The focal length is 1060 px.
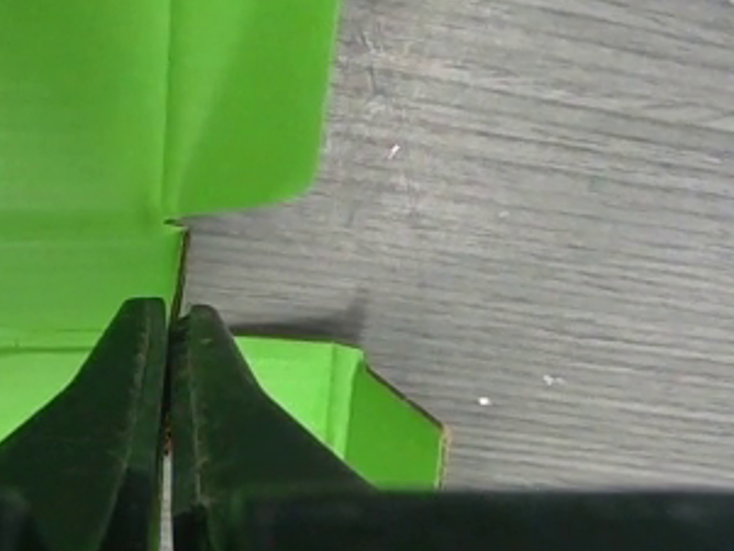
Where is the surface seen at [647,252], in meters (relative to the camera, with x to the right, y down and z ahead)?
(0.046, -0.004, 0.187)

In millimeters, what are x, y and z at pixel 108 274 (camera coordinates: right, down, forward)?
(-41, 0, 162)

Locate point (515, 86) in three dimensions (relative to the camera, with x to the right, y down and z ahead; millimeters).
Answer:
(22, -29, 168)

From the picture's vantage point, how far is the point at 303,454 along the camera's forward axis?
92 mm

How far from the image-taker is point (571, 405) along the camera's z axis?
19.8 centimetres

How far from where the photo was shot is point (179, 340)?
127mm

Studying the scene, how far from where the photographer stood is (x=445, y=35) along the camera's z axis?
16.1 centimetres

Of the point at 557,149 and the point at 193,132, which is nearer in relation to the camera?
the point at 193,132

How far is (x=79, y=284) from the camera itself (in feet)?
0.53

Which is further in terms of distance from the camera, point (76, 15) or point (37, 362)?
point (37, 362)

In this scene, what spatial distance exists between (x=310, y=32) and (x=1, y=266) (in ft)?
0.20

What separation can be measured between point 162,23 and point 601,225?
81 millimetres

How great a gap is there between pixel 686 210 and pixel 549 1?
4.5 centimetres

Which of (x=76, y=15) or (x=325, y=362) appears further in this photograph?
(x=325, y=362)

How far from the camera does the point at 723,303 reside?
0.20 metres

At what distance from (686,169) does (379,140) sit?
5.2 centimetres

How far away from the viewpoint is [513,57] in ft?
0.54

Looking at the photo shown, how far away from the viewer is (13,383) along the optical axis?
168mm

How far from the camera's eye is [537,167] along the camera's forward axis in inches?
6.88

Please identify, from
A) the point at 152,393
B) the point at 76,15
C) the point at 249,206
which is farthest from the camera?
the point at 249,206

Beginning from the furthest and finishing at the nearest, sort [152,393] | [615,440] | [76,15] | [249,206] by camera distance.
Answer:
[615,440] > [249,206] > [76,15] > [152,393]

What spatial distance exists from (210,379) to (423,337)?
3.09 inches

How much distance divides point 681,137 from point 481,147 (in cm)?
3.3
